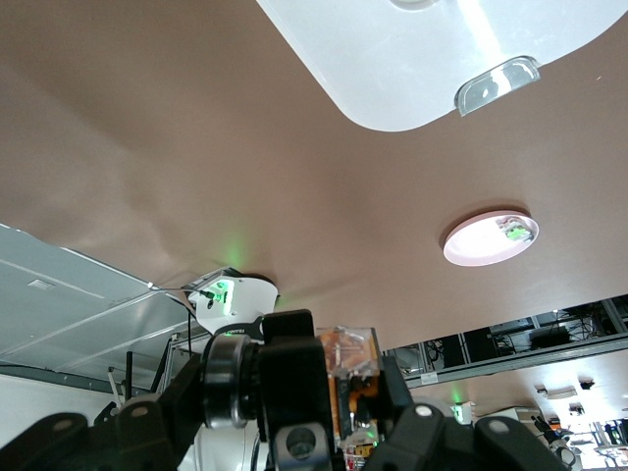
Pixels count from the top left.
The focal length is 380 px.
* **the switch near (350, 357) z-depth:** 0.14 m
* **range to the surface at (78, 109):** 0.48 m
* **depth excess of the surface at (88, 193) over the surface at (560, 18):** 0.34 m
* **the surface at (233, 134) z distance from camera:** 0.53 m
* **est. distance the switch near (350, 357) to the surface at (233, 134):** 0.45 m
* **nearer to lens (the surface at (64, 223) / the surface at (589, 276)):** The surface at (64, 223)
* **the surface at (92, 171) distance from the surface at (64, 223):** 0.17 m
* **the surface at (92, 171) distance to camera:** 0.57 m
